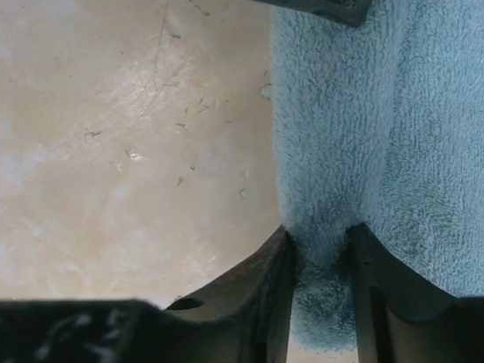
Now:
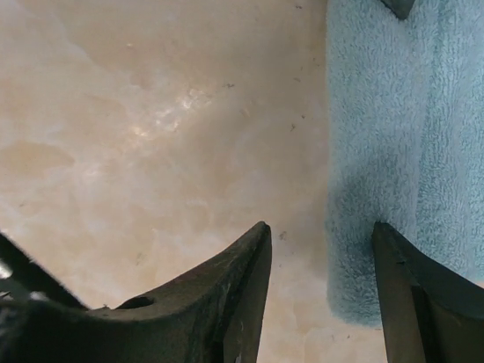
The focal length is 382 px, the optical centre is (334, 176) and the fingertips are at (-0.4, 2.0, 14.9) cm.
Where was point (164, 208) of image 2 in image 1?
[24, 275]
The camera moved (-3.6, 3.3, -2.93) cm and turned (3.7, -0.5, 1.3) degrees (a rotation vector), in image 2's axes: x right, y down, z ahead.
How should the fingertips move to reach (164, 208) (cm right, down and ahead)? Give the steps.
In image 1: (24, 275)
Lens distortion: small
Without the rotation = (24, 275) rotated by (-3.7, 0.5, -1.3) degrees = (26, 308)
Shift in x = 26 - 164 = -138 px
Pixels from centre = 26 - 334 = -308 px
Depth = (focal length * move right - pixels from centre * move ahead) / shift = (382 * (-3.6) - (-308) * (-2.93)) / (-138) = (-1375.2 - 902.44) / (-138) = -2277.64 / (-138) = 16.5 cm
Right of the camera = (x - centre x) * depth / focal length = (164 - 334) * 16.5 / 382 = -7.3 cm
Down from the camera = (y - centre y) * depth / focal length = (208 - 176) * 16.5 / 382 = 1.4 cm
From the fingertips = (right, down, depth) - fingertips = (-7.3, 1.4, 16.5) - (-0.4, 2.0, 14.9) = (-6.9, -0.6, 1.6) cm
Between the fingers? no
